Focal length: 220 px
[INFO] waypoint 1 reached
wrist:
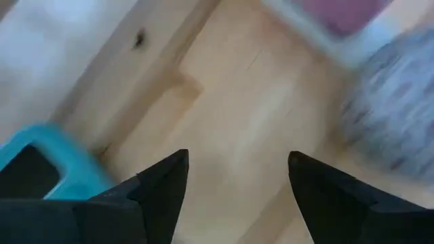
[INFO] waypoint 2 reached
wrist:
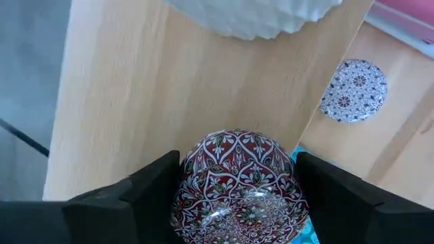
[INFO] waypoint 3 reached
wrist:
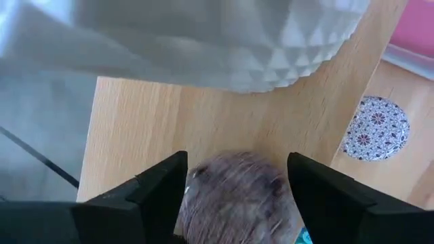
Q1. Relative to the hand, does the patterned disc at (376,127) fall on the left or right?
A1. Right, I think.

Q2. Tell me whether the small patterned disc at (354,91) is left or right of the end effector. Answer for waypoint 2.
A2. The small patterned disc at (354,91)? right.

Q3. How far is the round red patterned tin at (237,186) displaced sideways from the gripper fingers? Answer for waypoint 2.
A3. 0.3 centimetres left, more or less.

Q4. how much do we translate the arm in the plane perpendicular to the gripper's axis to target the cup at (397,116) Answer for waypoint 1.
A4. Shift it 8.4 centimetres right and 2.1 centimetres up.

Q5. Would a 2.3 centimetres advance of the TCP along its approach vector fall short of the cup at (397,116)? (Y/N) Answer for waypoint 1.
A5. N

